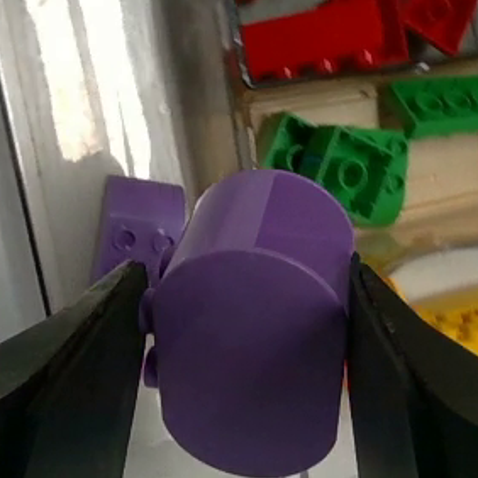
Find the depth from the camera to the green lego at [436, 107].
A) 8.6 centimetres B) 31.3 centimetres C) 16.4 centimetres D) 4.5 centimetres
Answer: B) 31.3 centimetres
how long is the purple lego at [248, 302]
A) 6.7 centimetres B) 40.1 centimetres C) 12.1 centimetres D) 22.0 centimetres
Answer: A) 6.7 centimetres
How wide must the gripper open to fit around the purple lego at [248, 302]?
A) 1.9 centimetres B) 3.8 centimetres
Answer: B) 3.8 centimetres
